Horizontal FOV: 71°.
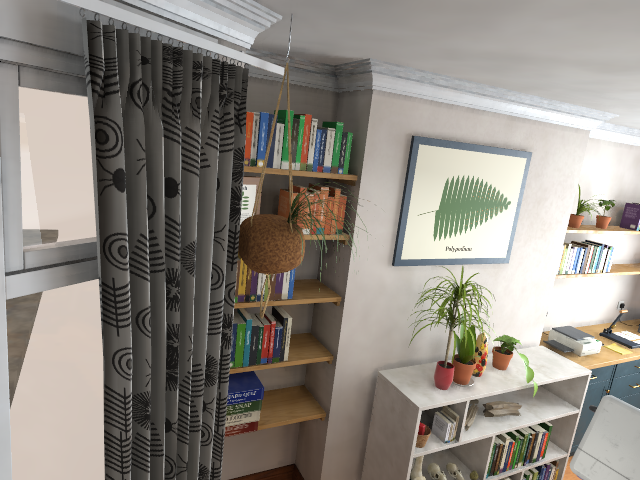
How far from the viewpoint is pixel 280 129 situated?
2.024 m

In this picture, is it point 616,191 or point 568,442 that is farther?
point 616,191

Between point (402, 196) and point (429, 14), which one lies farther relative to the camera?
point (402, 196)

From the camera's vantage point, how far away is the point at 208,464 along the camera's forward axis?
1.596 m

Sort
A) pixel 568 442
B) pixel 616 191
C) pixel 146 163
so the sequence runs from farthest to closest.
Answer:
pixel 616 191, pixel 568 442, pixel 146 163

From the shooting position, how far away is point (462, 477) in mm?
2592

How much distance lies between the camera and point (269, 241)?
145.7 centimetres

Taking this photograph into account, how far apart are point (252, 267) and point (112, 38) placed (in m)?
0.782

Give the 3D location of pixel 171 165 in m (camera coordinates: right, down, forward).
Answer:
(-0.397, -0.199, 1.190)

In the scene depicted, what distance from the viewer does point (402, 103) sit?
2228mm

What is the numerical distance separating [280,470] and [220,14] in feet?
8.718

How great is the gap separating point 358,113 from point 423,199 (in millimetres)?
577

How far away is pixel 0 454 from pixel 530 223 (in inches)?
112.36

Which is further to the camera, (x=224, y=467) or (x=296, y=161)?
(x=224, y=467)

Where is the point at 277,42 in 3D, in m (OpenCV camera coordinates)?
(-0.180, -0.835, 1.885)

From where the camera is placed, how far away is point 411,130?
7.517 feet

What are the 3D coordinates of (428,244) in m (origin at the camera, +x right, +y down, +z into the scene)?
(0.609, 0.025, 2.500)

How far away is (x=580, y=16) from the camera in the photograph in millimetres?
1141

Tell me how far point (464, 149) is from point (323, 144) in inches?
32.95

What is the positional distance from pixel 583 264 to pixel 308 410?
7.985 ft

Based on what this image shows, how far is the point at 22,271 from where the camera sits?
1.014 meters

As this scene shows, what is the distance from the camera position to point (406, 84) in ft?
7.139

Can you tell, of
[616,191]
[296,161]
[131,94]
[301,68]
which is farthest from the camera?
[616,191]
